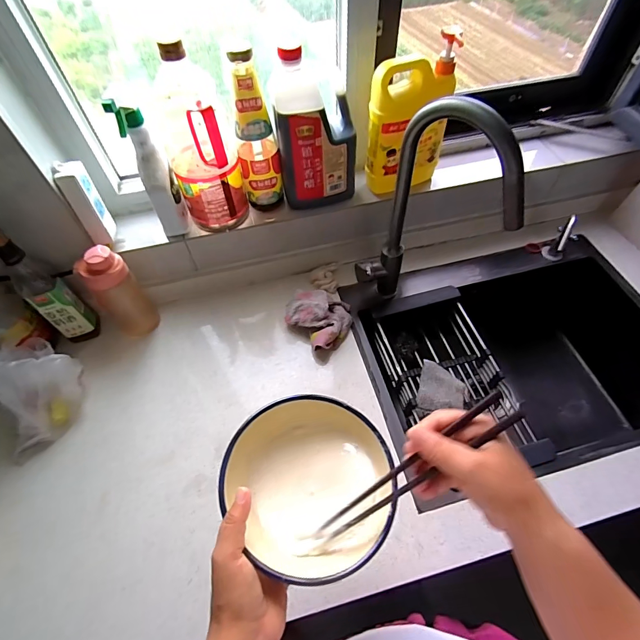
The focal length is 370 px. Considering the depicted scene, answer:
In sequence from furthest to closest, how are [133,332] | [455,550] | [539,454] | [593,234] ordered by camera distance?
[593,234] → [133,332] → [539,454] → [455,550]

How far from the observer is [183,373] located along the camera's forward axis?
2.480ft

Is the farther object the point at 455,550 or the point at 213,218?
the point at 213,218

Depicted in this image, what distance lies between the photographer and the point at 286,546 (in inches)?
16.09

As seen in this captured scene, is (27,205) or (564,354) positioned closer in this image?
(27,205)

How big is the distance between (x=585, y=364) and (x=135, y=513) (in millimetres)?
1118

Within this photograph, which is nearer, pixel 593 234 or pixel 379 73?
pixel 379 73

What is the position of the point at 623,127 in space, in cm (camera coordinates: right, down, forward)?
(69.7, -44.2, 85.9)

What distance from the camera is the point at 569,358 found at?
3.531 feet

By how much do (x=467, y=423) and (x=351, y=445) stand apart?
0.520 feet

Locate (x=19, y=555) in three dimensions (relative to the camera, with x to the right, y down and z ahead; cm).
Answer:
(-50.9, 39.8, 63.4)

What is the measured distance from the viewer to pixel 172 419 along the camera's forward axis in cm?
71.4

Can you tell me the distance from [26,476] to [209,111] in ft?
2.393

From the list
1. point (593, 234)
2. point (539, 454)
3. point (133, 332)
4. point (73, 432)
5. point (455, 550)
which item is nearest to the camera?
point (455, 550)

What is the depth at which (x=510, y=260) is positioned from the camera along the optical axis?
3.076 feet

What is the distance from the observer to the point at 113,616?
1.821ft

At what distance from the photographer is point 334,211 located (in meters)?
0.832

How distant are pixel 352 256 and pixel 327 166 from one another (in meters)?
0.239

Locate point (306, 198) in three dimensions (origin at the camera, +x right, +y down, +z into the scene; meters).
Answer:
(-0.028, -0.247, 0.761)

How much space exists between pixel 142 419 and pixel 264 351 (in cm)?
46.4

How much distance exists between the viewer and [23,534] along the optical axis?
64.6cm

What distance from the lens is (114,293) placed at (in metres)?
0.704

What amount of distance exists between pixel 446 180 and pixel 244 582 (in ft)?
2.707
